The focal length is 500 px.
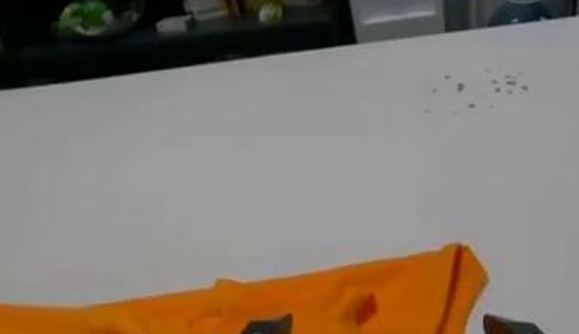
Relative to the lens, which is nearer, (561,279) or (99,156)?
(561,279)

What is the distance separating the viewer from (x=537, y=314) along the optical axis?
30.1 centimetres

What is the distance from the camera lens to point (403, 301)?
1.101 feet

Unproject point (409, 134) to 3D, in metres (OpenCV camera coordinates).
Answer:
(0.123, -0.033, 0.504)

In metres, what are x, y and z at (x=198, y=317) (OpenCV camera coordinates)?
(-0.066, 0.112, 0.377)

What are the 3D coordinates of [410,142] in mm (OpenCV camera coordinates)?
(122, -24, 491)

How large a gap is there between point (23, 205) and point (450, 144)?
0.465m

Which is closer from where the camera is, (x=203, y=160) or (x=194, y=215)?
(x=194, y=215)

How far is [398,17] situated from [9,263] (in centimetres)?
141.7

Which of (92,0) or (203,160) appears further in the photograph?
(92,0)

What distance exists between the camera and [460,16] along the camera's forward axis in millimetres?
1841

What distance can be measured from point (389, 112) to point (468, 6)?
1.471m

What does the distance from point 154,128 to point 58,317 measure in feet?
0.972

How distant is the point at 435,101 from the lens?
542 mm

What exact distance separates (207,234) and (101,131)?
0.302 m

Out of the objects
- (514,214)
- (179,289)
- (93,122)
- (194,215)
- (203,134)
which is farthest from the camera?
(93,122)

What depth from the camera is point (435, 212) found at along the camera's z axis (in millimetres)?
404

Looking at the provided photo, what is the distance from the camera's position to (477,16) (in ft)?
5.847

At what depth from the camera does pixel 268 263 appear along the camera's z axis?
0.412 metres

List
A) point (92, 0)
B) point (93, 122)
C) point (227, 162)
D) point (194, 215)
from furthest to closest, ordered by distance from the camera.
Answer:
point (92, 0), point (93, 122), point (227, 162), point (194, 215)

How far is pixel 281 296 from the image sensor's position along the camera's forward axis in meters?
0.370

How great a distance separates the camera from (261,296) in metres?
0.375

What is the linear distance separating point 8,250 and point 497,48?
58.4 centimetres
